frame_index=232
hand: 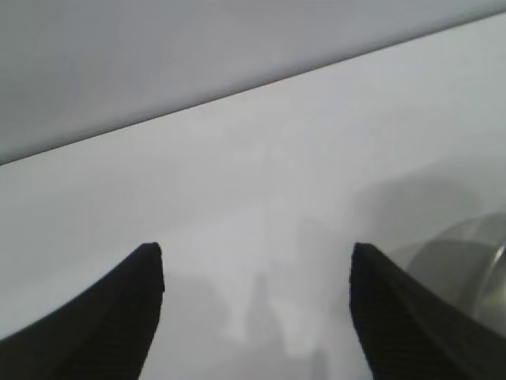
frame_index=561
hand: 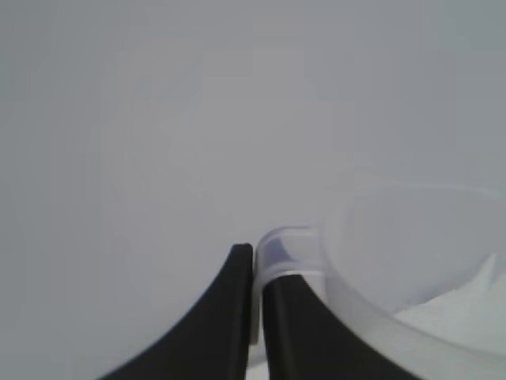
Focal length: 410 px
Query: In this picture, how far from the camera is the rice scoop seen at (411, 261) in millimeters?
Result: 383 mm.
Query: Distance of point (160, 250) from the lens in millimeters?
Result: 361 mm.
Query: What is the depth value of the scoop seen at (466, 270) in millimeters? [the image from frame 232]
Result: 303 mm.
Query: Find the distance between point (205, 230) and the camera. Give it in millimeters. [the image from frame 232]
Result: 300 mm.
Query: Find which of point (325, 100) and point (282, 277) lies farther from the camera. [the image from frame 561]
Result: Point (325, 100).
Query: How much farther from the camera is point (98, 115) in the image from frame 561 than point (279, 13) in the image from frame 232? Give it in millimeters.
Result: 68 mm.
